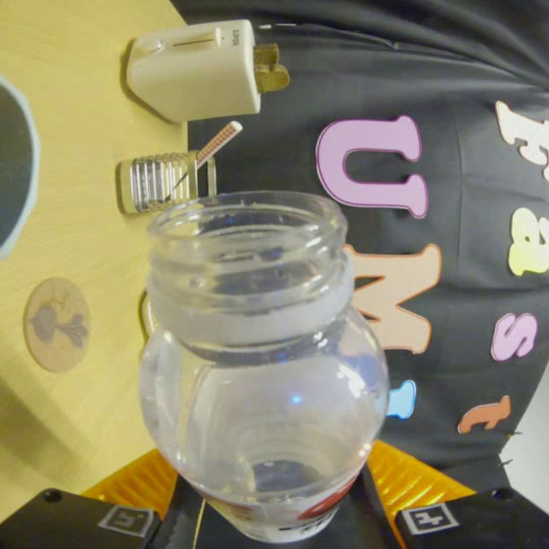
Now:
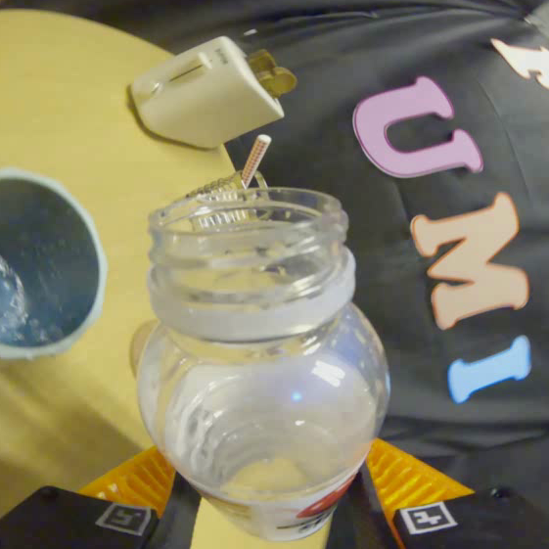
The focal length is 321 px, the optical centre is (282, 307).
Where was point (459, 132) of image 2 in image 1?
[415, 177]
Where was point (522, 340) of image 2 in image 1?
[410, 383]
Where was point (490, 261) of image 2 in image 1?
[401, 304]
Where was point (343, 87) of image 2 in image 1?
[325, 104]
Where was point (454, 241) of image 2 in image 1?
[373, 277]
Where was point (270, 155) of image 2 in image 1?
[229, 145]
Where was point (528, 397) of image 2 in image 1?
[410, 436]
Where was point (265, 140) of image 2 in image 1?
[236, 128]
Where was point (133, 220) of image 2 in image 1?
[77, 168]
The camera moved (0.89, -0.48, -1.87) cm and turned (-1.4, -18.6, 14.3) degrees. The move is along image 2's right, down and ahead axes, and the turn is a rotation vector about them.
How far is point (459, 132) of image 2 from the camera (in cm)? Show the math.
Match in image 1: (415, 177)
Lens distortion: too large to triangulate
Depth ≈ 64.9 cm
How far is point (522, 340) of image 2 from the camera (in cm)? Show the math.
Match in image 1: (410, 383)
Lens distortion: too large to triangulate
Depth ≈ 78.0 cm
